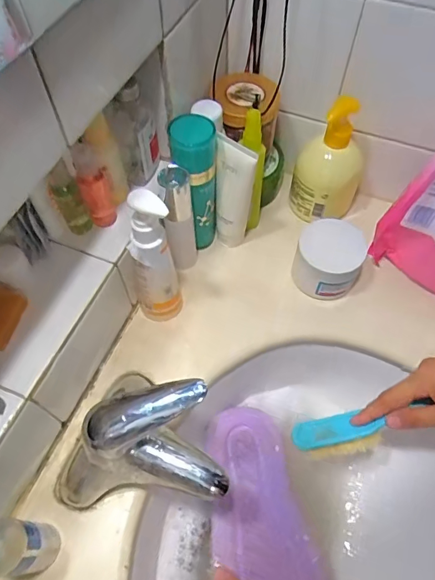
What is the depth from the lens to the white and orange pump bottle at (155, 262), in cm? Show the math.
Edge pixels: (140, 187), (162, 321)
Physical size across the view ≈ 14.2 cm
Size in the image = √((162 − 140)² + (321 − 187)²) = 136 px
Focal length ≈ 430 px
Depth = focal length × physical size / size in the image = 430 × 14.2 / 136 = 44.9 cm
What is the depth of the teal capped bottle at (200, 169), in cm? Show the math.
Edge pixels: (190, 113), (203, 249)
Physical size across the view ≈ 16.0 cm
Size in the image = √((203 − 190)² + (249 − 113)²) = 137 px
Depth = focal length × physical size / size in the image = 430 × 16.0 / 137 = 50.2 cm
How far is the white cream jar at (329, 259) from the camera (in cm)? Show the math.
Edge pixels: (328, 218), (328, 300)
Physical size across the view ≈ 9.9 cm
Size in the image = 300 − 218 = 82 px
Depth = focal length × physical size / size in the image = 430 × 9.9 / 82 = 51.9 cm
